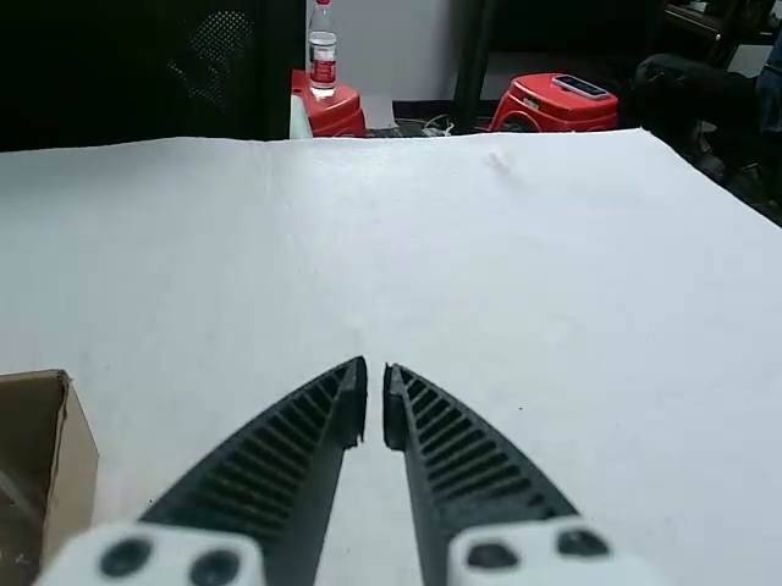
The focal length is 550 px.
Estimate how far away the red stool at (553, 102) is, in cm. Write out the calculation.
Actual size: about 29.0 cm
Opposite edges: (500, 102), (617, 102)
Apparent size = 617 - 500 = 117 px
Depth = focal length * actual size / apparent size = 550 * 29.0 / 117 = 136.3 cm
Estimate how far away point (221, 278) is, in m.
0.311
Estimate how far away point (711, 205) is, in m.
0.434
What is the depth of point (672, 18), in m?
1.445
